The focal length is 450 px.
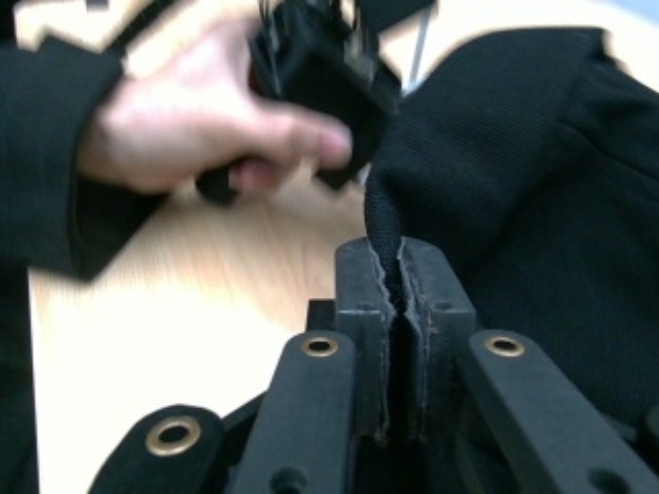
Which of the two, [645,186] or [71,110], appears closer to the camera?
[645,186]

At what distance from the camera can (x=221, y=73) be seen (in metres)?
0.188

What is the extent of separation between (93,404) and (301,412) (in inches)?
6.31

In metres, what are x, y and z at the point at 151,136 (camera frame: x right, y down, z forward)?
(-0.078, -0.048, 0.199)

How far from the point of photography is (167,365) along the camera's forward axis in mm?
194

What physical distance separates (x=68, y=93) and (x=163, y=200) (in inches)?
3.24

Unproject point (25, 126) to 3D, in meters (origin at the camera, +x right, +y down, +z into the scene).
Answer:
(-0.127, -0.050, 0.190)

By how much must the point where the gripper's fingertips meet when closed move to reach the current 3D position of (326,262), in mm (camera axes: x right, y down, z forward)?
(-14, 2, 123)

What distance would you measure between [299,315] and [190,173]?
0.289ft

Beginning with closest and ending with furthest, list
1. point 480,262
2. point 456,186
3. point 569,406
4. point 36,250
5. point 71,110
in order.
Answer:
point 569,406 → point 456,186 → point 480,262 → point 71,110 → point 36,250

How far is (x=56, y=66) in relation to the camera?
0.198 m

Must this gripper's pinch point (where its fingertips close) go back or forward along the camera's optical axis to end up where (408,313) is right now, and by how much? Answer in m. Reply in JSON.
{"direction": "back", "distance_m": 0.027}

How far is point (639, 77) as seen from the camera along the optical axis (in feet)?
1.291

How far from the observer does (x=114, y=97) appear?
20.0 centimetres

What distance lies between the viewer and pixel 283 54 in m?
0.171

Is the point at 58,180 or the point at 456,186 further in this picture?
the point at 58,180

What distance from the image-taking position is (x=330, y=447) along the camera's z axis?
0.052 m

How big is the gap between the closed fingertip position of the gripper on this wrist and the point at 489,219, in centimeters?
4.8

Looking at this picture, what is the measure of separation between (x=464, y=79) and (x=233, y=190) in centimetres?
13.5

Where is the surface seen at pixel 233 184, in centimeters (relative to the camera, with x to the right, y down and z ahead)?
(-4.9, -3.2, 23.2)

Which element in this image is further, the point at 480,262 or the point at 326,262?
the point at 326,262

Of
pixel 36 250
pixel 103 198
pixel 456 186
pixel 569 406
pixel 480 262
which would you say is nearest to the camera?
pixel 569 406

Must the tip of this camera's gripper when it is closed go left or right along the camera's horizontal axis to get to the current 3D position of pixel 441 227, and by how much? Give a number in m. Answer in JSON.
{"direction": "right", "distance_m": 0.022}

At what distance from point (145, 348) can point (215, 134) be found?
3.88 inches

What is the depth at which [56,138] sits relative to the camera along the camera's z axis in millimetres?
190

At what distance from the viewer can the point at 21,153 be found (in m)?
0.192

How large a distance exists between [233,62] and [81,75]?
2.68 inches
